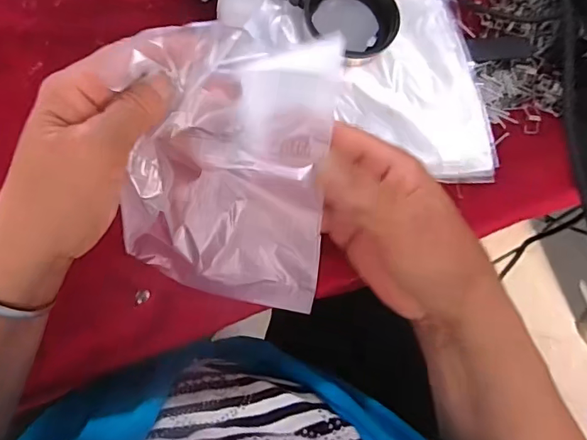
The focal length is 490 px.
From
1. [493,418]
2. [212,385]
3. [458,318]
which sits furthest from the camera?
[212,385]

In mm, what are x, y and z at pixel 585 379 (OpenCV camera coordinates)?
(574, 306, 1133)

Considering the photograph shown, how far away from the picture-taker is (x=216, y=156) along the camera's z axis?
238 mm

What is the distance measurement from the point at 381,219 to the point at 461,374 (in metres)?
0.108

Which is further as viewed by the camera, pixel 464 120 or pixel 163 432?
pixel 464 120

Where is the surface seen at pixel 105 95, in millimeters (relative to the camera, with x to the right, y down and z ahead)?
(-90, -60, 217)

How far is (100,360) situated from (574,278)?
1.130 metres

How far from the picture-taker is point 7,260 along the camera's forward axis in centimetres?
20.3

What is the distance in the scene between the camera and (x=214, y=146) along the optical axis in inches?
9.47

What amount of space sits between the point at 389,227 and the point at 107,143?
5.40 inches

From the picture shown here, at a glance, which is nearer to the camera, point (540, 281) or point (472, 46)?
point (472, 46)

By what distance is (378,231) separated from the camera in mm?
242

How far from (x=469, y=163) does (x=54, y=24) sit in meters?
0.337

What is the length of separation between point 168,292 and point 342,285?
118 millimetres

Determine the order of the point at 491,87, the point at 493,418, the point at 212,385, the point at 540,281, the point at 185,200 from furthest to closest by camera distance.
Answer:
the point at 540,281 → the point at 491,87 → the point at 212,385 → the point at 493,418 → the point at 185,200

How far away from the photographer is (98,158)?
20.5 centimetres

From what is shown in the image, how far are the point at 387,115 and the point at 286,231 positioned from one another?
0.558ft

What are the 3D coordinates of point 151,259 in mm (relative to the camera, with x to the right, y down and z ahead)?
(-77, 20, 260)

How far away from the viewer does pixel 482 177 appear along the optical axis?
1.222ft

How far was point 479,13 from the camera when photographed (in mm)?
402

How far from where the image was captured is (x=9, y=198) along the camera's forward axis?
0.202 metres

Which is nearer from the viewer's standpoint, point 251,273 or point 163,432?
point 251,273

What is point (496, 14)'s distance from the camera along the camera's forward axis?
0.400 m
